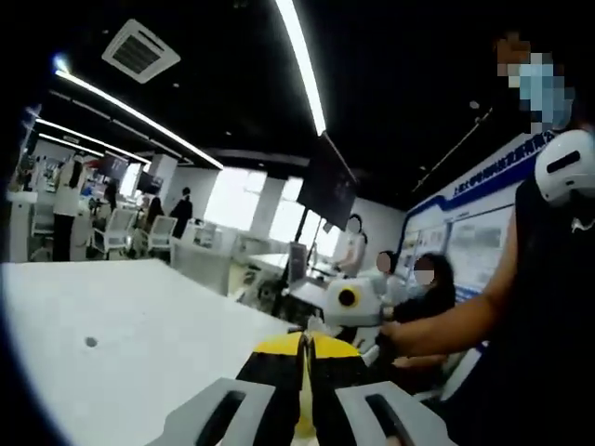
Question: the depth at the spot at pixel [424, 242], in feet? No need to be exact. Tell me briefly.
Answer: About 9 ft from the camera.

Question: Figure out whether the spot at pixel [227, 262] or the spot at pixel [199, 147] is nearer the camera. Tell me briefly.
Answer: That's the spot at pixel [227, 262].

Question: I'd like to know the distance between the spot at pixel [199, 147] and the spot at pixel [227, 262]. Give it in feet. No need to be exact. Tell me briefly.
Answer: About 13 ft apart.

Question: depth of the spot at pixel [236, 164]
Give it in feet. No need to be exact. Tell me briefly.
Answer: Roughly 15 ft from the viewpoint.

Question: what depth is the spot at pixel [205, 235] at
Give it in feet. No need to be exact. Tell me briefly.
Answer: Looks like 11 ft.

Question: Is the spot at pixel [243, 310] more in the foreground than the spot at pixel [280, 367]?
Answer: no

Question: What's the spatial distance between the spot at pixel [243, 310] and the spot at pixel [205, 235], in feet? No need to be exact. Tell me briefly.
Answer: It's about 11 ft.

Question: Between the spot at pixel [280, 367] and the spot at pixel [424, 242], how far is it, in feet? No need to be exact. Tell me briefly.
Answer: Somewhere around 10 ft.

